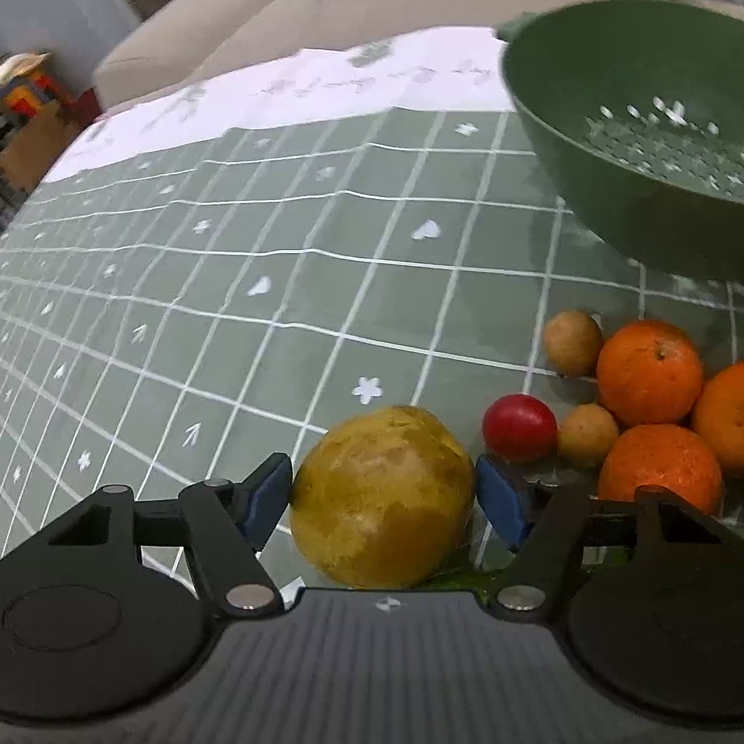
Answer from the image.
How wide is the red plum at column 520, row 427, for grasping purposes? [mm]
~29mm

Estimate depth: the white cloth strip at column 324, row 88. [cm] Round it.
~38cm

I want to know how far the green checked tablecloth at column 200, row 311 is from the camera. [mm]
~279mm

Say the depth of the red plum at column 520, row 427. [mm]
~163mm

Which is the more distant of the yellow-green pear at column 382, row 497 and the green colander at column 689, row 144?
The green colander

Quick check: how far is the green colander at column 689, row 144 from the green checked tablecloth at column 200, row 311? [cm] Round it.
~33cm

